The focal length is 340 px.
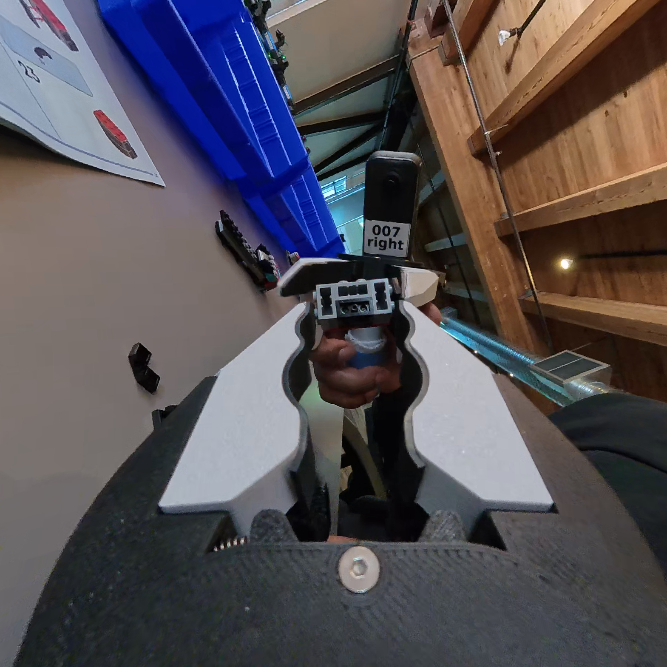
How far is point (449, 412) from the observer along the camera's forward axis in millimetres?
79

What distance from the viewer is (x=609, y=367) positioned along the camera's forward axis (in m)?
3.115

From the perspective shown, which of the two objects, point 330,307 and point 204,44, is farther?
point 204,44

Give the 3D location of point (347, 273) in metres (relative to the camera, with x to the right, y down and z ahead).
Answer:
(0.011, -0.042, 0.242)

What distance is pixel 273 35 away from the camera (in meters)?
3.649

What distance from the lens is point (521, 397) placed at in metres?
0.082

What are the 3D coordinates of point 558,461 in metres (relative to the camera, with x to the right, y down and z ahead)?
(0.046, 0.026, 0.066)

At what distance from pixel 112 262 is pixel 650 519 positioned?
1.210 feet

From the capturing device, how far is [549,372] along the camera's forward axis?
11.408 feet

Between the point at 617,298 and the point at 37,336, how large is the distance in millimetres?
4620

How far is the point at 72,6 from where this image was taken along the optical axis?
0.768ft

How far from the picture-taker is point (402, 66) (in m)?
4.917

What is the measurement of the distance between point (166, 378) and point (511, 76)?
5071 millimetres

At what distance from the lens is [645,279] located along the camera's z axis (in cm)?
303.7

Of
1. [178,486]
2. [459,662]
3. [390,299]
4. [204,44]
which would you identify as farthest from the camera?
[204,44]

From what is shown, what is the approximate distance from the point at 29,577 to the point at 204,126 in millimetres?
386

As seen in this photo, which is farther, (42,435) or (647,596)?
(42,435)

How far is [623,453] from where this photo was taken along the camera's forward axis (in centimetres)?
27.7

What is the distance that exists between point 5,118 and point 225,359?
0.479ft

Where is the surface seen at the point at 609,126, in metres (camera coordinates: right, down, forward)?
(2.388, -1.783, 2.814)

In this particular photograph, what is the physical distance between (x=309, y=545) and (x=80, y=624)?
3.3cm

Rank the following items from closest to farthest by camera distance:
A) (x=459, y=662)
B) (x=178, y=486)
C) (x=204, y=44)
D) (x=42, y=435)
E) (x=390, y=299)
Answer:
(x=459, y=662), (x=178, y=486), (x=42, y=435), (x=390, y=299), (x=204, y=44)
